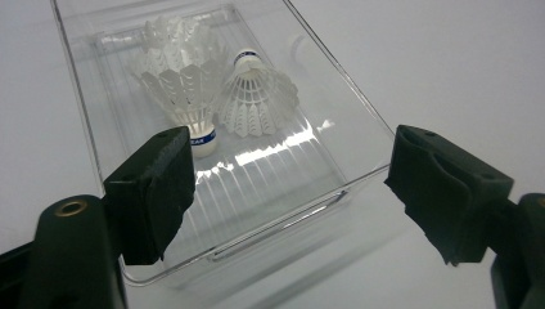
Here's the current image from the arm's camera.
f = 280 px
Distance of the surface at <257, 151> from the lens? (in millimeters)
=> About 234 millimeters.
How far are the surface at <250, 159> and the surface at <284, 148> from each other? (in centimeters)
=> Around 3.1 centimeters.
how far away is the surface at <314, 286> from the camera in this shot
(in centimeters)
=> Estimated at 19.2 centimeters.
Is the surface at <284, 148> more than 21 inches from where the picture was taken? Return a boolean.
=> false
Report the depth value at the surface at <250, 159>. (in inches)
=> It's 9.0 inches away.
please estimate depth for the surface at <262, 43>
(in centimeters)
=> Its depth is about 29.4 centimeters.
